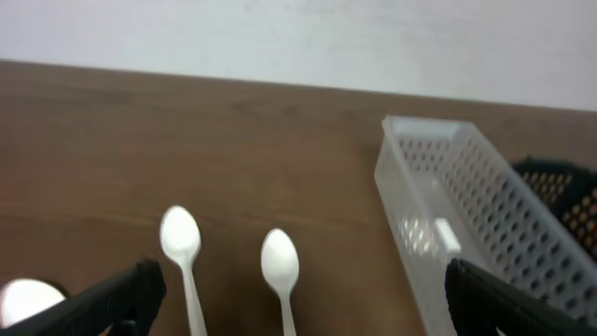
**Question:** Estimate how far the spoons @ <180, 237> sits to the left or right of the gripper tips. Measure in mm.
**Answer:** 125 mm left

**Question:** fingertips to the spoons @ <180, 237>, forward component along the gripper's axis only? Measure in mm.
**Answer:** 179 mm

